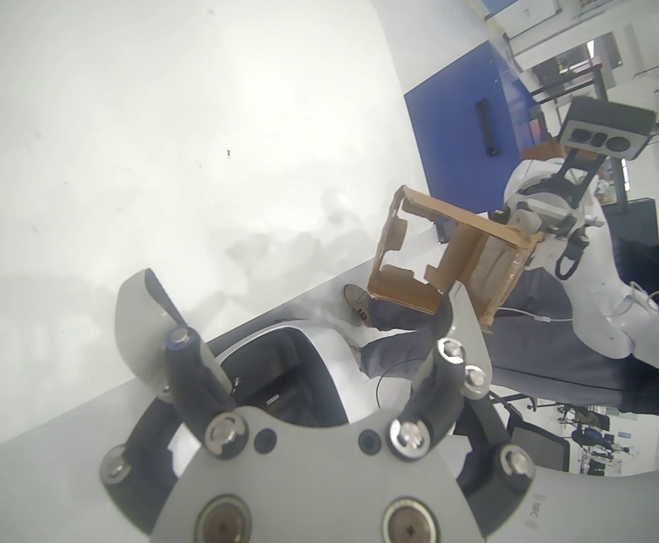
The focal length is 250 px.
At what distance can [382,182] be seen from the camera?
52.1cm

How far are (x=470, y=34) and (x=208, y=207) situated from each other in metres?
5.269

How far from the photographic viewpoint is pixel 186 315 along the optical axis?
0.880 feet

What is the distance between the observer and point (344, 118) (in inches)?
18.25

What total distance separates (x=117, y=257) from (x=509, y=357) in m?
0.904

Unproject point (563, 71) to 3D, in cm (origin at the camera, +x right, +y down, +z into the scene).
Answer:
(427.2, -350.4, 379.2)

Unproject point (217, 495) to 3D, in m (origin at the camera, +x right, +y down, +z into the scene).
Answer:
(-0.023, 0.049, 0.051)

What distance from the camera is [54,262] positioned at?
7.98 inches

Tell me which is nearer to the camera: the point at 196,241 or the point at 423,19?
the point at 196,241

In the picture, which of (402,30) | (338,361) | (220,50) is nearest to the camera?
(220,50)

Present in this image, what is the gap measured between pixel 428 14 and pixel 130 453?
402.1 centimetres

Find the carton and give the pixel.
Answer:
(448,268)

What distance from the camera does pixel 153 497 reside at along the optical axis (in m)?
0.061

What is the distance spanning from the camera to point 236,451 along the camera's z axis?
0.057 meters

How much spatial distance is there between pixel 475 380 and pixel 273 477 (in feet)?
0.219

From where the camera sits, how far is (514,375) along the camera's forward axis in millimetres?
691

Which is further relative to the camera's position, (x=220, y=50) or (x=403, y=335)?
(x=403, y=335)

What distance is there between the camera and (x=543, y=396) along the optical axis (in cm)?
65.3
